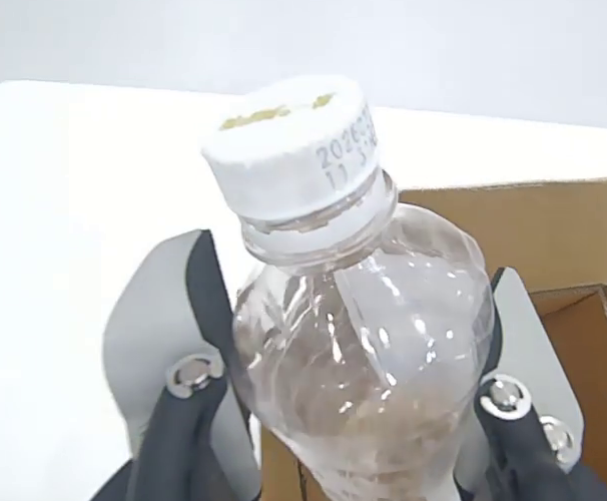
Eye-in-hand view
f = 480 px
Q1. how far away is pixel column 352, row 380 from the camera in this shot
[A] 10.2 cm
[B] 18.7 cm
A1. [A] 10.2 cm

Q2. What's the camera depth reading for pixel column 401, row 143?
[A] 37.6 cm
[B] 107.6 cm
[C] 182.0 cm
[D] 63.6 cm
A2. [D] 63.6 cm

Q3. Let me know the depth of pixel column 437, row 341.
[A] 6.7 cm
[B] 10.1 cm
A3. [B] 10.1 cm

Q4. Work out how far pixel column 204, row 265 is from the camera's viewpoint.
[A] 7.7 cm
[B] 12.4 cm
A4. [B] 12.4 cm

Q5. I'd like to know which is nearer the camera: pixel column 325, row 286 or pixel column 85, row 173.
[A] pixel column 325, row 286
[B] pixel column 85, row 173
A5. [A] pixel column 325, row 286

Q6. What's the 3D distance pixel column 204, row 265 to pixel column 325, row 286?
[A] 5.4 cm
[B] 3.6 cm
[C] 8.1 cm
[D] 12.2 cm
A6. [B] 3.6 cm

